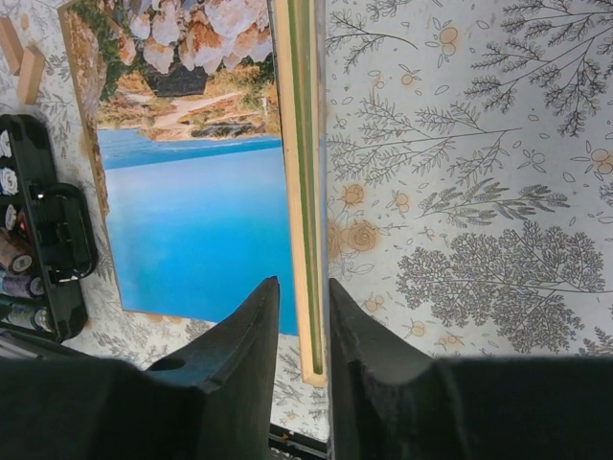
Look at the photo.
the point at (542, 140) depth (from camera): 0.30 m
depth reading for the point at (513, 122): 0.30 m
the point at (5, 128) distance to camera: 0.57 m
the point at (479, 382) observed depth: 0.03 m
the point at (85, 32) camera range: 0.50 m
